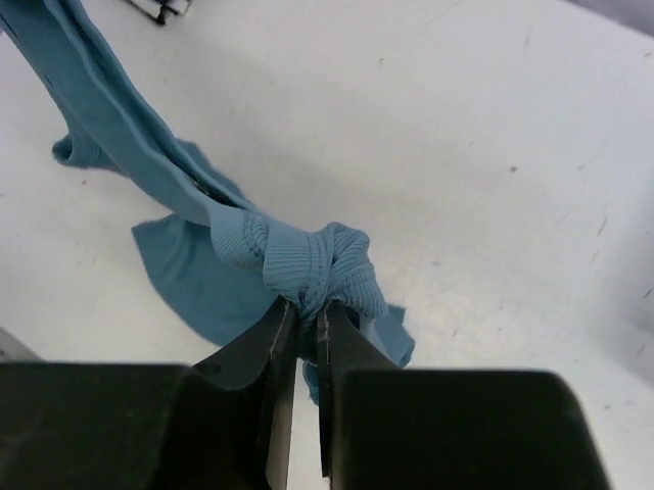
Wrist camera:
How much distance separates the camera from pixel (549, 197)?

That's 17.4 inches.

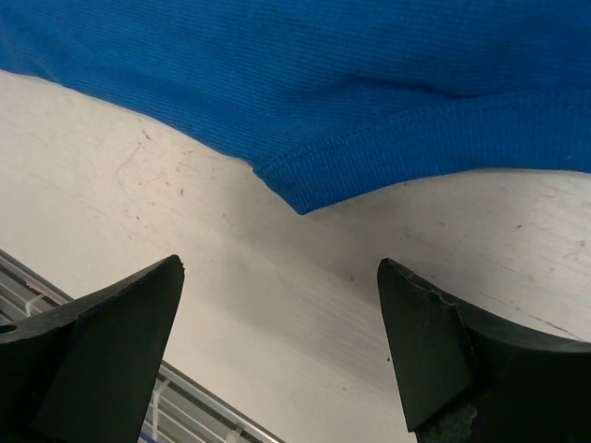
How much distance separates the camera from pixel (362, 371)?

That's 7.0 inches.

